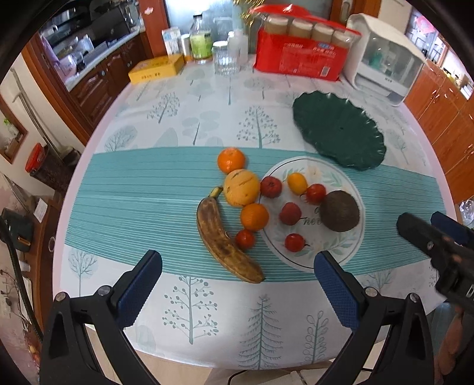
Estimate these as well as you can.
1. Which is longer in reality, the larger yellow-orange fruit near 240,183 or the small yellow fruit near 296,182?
The larger yellow-orange fruit
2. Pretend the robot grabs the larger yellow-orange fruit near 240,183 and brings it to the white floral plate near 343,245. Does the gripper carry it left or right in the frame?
Right
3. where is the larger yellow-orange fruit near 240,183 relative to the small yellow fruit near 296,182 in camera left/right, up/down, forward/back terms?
Left by 86 mm, down by 5 mm and back by 27 mm
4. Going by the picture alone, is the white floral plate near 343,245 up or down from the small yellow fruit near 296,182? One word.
Down
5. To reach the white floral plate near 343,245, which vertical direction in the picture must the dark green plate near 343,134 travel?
Down
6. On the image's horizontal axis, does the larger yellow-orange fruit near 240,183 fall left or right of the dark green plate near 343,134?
Left
